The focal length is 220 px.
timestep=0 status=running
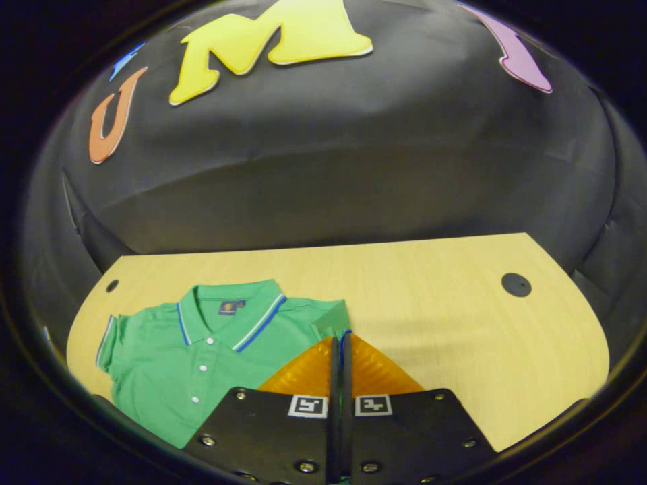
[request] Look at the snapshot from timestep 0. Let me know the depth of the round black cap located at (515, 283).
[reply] ~21.7 centimeters
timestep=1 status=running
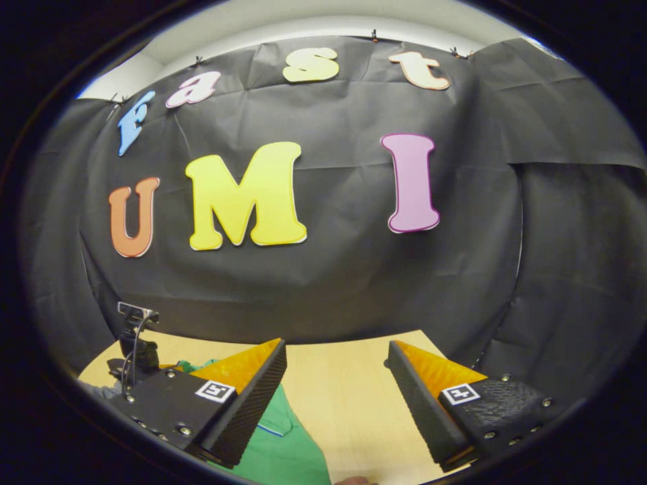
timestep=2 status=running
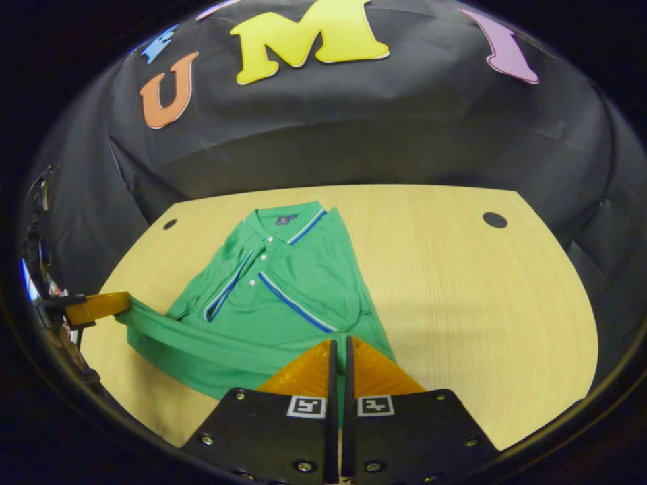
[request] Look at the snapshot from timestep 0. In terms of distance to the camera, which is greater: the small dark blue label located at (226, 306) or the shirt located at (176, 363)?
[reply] the small dark blue label
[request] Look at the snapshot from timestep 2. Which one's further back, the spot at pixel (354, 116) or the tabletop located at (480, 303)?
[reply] the spot at pixel (354, 116)
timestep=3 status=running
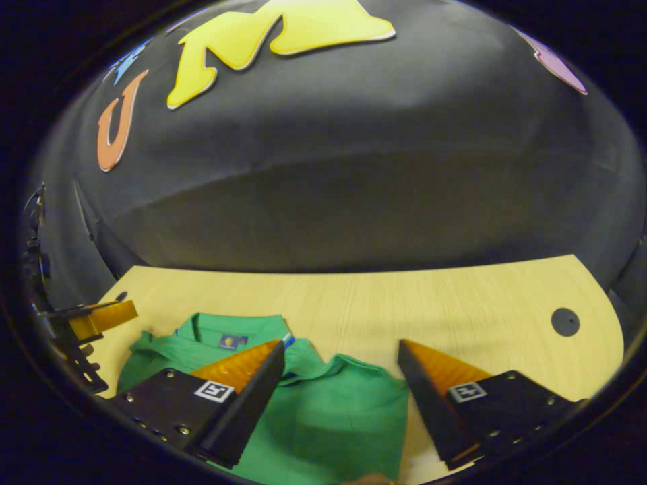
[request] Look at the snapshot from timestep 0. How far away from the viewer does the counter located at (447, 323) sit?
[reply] ~20.3 centimeters
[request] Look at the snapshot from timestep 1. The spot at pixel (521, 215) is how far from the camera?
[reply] ~53.2 centimeters
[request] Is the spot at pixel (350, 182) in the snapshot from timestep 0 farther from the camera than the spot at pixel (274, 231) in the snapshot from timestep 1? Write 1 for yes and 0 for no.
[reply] 0
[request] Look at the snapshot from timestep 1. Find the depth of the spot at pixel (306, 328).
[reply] ~58.8 centimeters
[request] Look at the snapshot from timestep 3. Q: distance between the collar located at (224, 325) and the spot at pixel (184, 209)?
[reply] ~22.0 centimeters
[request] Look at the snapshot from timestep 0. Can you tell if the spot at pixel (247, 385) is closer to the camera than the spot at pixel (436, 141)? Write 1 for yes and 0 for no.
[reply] 1
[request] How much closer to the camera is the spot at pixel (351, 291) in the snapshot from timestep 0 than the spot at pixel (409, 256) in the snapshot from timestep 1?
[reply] 29.0 centimeters
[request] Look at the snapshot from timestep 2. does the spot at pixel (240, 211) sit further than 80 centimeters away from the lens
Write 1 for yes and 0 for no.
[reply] 0
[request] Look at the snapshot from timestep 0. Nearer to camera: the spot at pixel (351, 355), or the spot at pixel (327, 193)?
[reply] the spot at pixel (351, 355)
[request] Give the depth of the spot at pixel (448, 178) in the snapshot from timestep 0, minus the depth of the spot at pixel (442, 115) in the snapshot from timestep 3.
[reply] 12.4 centimeters
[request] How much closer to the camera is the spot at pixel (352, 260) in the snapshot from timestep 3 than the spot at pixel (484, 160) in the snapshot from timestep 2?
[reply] 6.5 centimeters
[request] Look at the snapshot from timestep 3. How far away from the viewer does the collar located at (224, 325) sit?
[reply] ~24.3 centimeters
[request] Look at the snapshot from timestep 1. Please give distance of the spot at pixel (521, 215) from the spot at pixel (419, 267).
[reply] ~47.9 centimeters
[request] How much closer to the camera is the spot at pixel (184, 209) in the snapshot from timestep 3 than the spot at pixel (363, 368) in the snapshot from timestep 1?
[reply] 14.8 centimeters
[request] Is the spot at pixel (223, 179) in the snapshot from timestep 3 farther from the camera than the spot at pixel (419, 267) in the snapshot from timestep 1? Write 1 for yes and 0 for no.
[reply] 0
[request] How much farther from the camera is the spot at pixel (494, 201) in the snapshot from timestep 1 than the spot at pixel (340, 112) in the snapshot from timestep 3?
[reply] 35.8 centimeters
